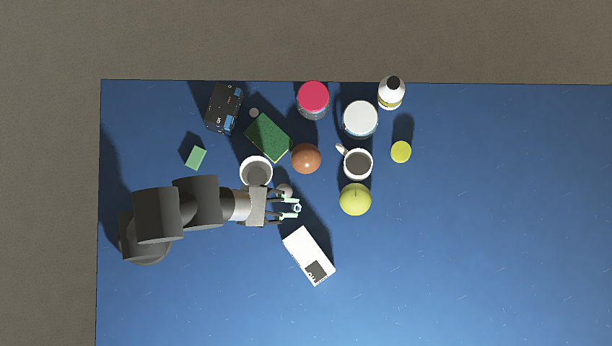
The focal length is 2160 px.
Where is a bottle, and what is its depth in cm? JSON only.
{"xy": [390, 92], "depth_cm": 486.5}
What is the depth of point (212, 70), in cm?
585.6
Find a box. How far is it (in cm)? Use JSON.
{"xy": [224, 109], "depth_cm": 487.6}
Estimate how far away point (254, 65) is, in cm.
585.7
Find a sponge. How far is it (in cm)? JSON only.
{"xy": [268, 138], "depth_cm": 500.2}
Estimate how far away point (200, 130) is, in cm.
503.6
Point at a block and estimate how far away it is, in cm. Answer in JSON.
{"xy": [195, 157], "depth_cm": 500.5}
